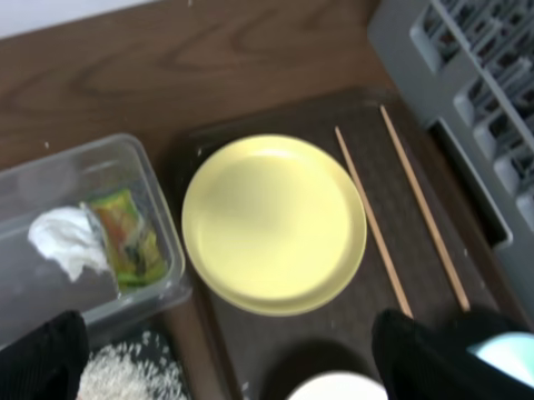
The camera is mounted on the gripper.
width of the white tissue located at x=62, y=238 in scene	4.8 cm
